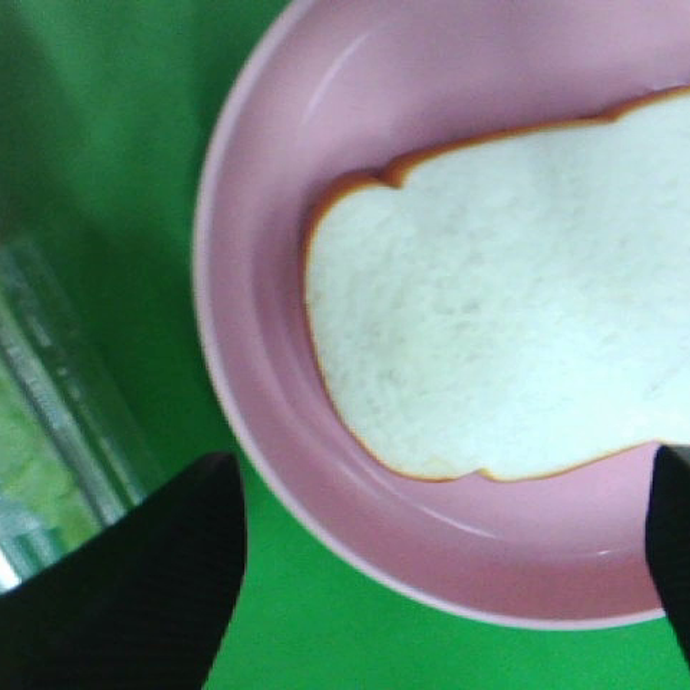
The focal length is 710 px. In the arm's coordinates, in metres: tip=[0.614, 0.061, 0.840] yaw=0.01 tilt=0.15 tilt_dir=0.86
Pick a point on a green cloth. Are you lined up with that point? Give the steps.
Green cloth: pixel (107, 89)
Spot straight below the gripper: (409, 353)
Gap right in the image ≈ -0.082 m
Gap up in the image ≈ 0.070 m
Image right, in the arm's axes = (cos(yaw), sin(yaw)) = (cos(0.01), sin(0.01)) = (1.000, 0.010)
Image up, in the arm's axes = (-sin(yaw), cos(yaw)) = (-0.010, 1.000)
Move = gap right × image right + gap up × image up = -0.082 × (1.000, 0.010) + 0.070 × (-0.010, 1.000) = (-0.083, 0.069) m
Target = tip + move = (0.614, 0.061) + (-0.083, 0.069) = (0.531, 0.130) m
Distance to move = √((-0.083)² + 0.069²) = 0.108 m
Lined up (within 0.02 m)? 0.108 ≥ 0.02, so no
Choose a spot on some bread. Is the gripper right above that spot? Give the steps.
Bread: pixel (531, 302)
Spot straight below the gripper: (409, 353)
Gap right in the image ≈ 0.034 m
Gap up in the image ≈ 0.015 m
Image right, in the arm's axes = (cos(yaw), sin(yaw)) = (cos(0.01), sin(0.01)) = (1.000, 0.010)
Image up, in the arm's axes = (-sin(yaw), cos(yaw)) = (-0.010, 1.000)
Move = gap right × image right + gap up × image up = 0.034 × (1.000, 0.010) + 0.015 × (-0.010, 1.000) = (0.034, 0.015) m
Target = tip + move = (0.614, 0.061) + (0.034, 0.015) = (0.648, 0.076) m
Distance to move = √(0.034² + 0.015²) = 0.037 m
Lined up (within 0.02 m)? 0.037 ≥ 0.02, so no
